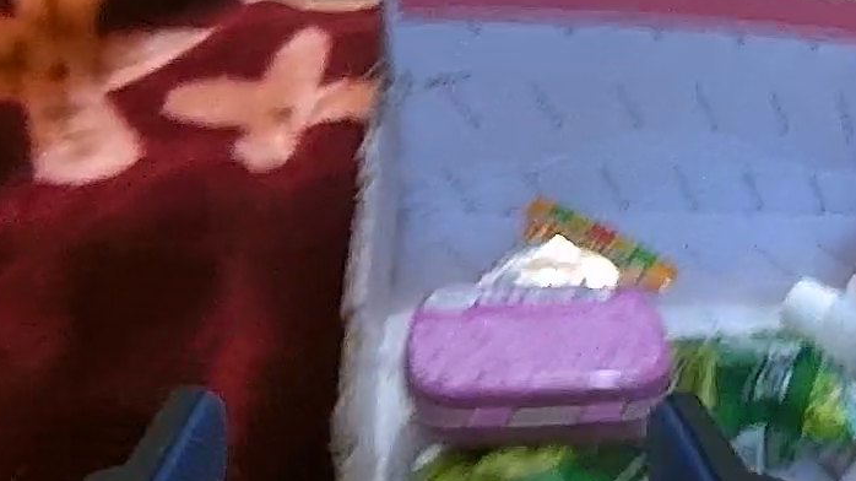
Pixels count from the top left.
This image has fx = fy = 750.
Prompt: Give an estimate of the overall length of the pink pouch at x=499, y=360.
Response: roughly 5.5 centimeters

